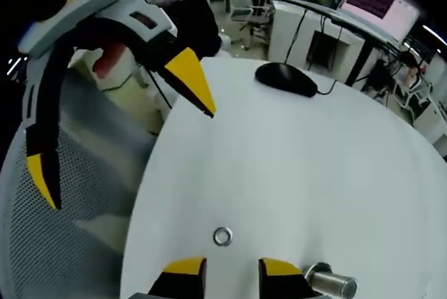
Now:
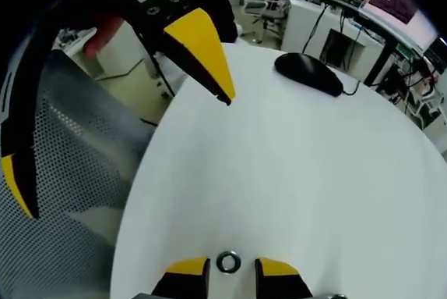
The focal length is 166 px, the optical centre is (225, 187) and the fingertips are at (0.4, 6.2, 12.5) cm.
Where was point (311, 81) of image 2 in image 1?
[288, 86]
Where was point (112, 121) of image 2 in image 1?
[121, 132]
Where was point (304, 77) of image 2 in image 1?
[282, 84]
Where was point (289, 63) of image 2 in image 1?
[268, 72]
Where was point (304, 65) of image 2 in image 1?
[281, 72]
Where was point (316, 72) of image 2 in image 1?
[292, 78]
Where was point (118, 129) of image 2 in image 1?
[126, 140]
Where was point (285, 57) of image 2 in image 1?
[264, 67]
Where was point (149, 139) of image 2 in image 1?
[152, 147]
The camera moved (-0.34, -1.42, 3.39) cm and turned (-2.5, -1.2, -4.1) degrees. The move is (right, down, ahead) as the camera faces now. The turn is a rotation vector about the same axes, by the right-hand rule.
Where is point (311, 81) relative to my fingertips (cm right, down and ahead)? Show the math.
Same point in image 1: (288, 86)
Lens distortion: too large to triangulate
Depth ≈ 17.6 cm
Right of the camera ≈ 12.2 cm
Down from the camera ≈ -15.0 cm
Offset = (right, down, depth) − fingertips = (12.2, -15.0, 17.6) − (0.4, 6.2, 12.5) = (11.8, -21.2, 5.1) cm
Would the fingertips close on that exact spot? no
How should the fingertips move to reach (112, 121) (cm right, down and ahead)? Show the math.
Same point in image 1: (121, 132)
Lens distortion: too large to triangulate
Depth ≈ 13.1 cm
Right of the camera ≈ -11.6 cm
Down from the camera ≈ -6.8 cm
Offset = (right, down, depth) − fingertips = (-11.6, -6.8, 13.1) − (0.4, 6.2, 12.5) = (-12.0, -13.0, 0.6) cm
Would the fingertips close on that exact spot? no
